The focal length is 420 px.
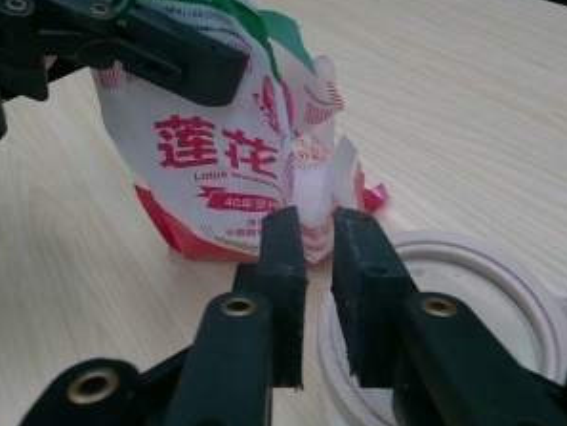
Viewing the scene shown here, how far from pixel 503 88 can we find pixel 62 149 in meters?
0.39

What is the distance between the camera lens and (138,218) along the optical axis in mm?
301

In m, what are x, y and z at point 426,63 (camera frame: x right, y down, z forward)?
(0.135, -0.140, 0.391)

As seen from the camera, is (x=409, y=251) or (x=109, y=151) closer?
(x=409, y=251)

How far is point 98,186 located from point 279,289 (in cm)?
29.5

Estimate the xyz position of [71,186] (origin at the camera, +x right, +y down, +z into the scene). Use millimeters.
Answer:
(-170, -22, 331)

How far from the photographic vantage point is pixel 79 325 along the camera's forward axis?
0.25 m

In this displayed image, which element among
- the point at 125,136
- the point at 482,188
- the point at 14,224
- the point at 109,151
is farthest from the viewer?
the point at 109,151

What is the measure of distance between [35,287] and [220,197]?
0.567 feet

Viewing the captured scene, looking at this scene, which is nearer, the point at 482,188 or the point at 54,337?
the point at 54,337

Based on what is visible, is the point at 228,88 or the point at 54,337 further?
the point at 54,337

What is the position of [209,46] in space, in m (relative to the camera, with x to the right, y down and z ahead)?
(-0.025, -0.055, 0.138)

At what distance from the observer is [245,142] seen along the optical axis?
16.2cm

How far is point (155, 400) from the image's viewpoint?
0.06 m

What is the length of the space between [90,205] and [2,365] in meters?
0.12

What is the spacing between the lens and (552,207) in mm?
272

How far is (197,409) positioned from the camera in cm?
4.9

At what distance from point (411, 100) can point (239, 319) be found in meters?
0.34

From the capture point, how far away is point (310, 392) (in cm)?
21.3

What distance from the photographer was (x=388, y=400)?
12.3cm

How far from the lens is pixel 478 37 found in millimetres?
413

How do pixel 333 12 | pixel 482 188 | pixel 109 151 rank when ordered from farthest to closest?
1. pixel 333 12
2. pixel 109 151
3. pixel 482 188

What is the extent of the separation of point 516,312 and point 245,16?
135 millimetres
